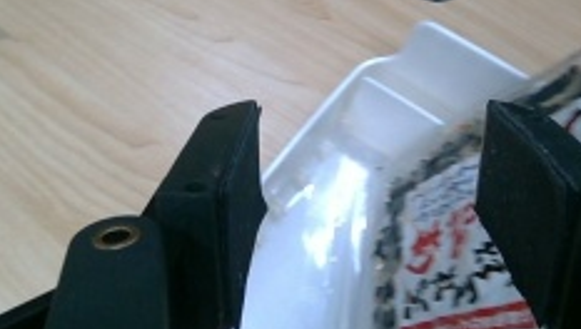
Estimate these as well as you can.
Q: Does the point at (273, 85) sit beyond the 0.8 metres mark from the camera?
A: no
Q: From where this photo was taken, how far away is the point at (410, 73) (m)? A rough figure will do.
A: ~0.33 metres
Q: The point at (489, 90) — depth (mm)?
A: ~305 millimetres
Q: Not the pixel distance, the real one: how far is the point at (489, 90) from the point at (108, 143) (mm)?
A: ~242 millimetres
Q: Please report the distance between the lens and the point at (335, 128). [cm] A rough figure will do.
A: ~35 centimetres
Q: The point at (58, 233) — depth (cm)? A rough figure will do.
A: ~34 centimetres
